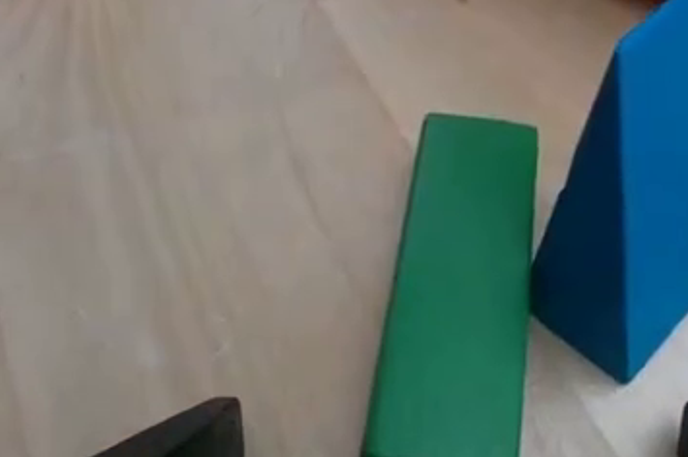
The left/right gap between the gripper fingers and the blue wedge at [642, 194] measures 2.5 cm to the right.
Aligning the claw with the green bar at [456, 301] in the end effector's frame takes 0.1 cm to the left and 2.0 cm up.
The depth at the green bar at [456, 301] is 10.6 cm.
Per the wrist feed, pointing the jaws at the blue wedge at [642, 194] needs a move up.
